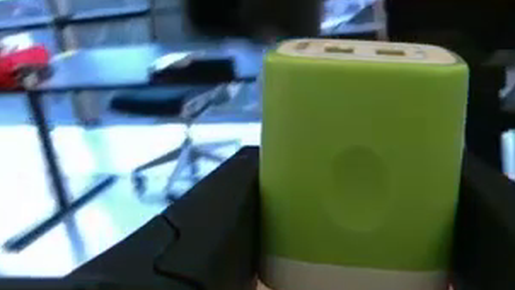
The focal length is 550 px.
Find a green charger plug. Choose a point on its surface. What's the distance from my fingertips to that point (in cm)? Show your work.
Where the fingertips would meet: pixel (346, 171), depth ≈ 11.0 cm
Green charger plug: pixel (364, 98), depth ≈ 8.5 cm
Ahead = object depth - fingertip depth = 8.5 - 11.0 = -2.5 cm
Right of the fingertips ≈ 0.1 cm
Down from the fingertips ≈ -1.6 cm
Total distance = sqrt(ahead^2 + right^2 + down^2) = sqrt((-2.5)^2 + 0.1^2 + (-1.6)^2) = 3.0 cm
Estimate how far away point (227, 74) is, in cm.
197.7
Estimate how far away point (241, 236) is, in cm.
8.0
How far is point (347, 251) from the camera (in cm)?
8.9
